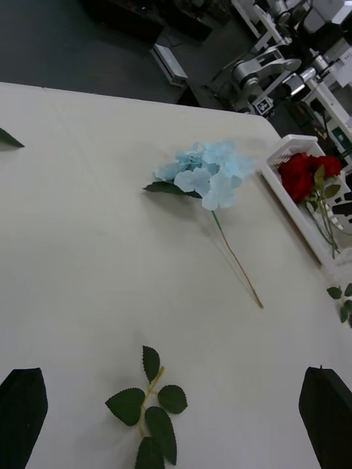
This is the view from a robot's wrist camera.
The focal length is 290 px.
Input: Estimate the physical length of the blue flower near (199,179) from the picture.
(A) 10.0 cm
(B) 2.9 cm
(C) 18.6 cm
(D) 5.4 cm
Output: (D) 5.4 cm
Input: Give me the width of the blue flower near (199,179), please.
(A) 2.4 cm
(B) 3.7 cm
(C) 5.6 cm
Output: (B) 3.7 cm
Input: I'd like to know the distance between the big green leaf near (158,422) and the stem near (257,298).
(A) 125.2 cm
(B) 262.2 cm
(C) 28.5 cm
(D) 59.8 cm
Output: (C) 28.5 cm
